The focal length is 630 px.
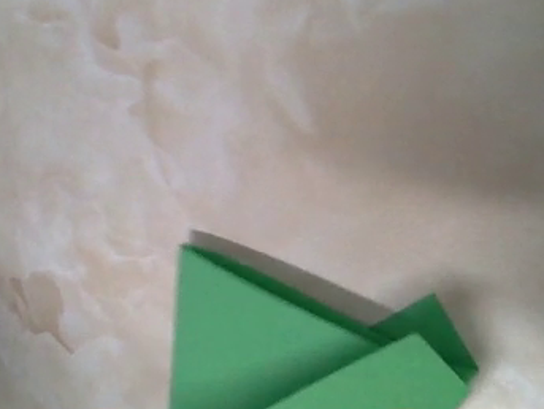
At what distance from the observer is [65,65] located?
19.1cm

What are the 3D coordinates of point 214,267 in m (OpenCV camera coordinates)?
(-0.014, 0.015, 0.154)

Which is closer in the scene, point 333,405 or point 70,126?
point 333,405

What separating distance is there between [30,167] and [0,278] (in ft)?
0.194

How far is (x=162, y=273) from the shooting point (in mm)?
175

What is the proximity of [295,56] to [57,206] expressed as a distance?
11.4 cm

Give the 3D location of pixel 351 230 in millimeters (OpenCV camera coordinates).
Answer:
(16, 5, 130)

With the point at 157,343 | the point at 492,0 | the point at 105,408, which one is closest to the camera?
the point at 492,0

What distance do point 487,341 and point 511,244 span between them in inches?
0.74

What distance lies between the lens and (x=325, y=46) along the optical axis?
126mm

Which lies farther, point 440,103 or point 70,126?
point 70,126

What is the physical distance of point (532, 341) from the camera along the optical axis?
0.108 meters

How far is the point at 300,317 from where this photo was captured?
5.40 inches

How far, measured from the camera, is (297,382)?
0.138 m

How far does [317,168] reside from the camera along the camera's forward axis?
0.133 meters

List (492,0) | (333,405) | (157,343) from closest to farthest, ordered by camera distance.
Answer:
(492,0) < (333,405) < (157,343)

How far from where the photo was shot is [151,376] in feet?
0.616

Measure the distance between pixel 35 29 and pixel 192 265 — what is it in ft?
0.326

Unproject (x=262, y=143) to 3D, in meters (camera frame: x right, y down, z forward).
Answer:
(-0.002, -0.014, 0.142)

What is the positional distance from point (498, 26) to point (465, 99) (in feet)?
0.043

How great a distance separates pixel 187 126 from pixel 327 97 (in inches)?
1.74

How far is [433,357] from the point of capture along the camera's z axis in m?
0.116

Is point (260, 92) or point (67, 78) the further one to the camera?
point (67, 78)
